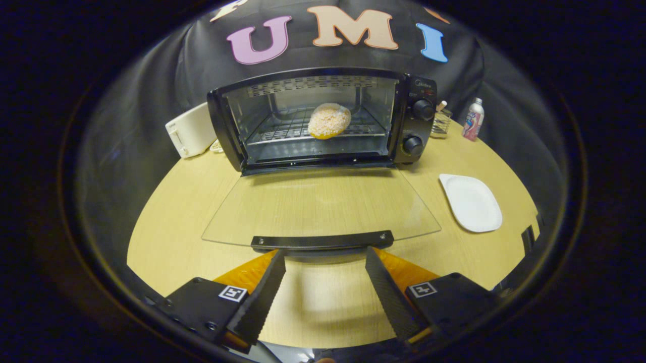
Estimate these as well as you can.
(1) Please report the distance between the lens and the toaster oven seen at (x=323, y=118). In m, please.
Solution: 0.21 metres
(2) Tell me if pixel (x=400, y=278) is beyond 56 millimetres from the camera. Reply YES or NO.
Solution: YES
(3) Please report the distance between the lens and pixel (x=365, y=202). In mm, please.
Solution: 243 millimetres
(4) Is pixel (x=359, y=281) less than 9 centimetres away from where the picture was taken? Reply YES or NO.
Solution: NO
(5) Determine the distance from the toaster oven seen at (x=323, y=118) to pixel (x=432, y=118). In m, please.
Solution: 0.17 metres
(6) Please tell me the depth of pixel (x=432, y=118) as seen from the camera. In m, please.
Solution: 0.20 metres
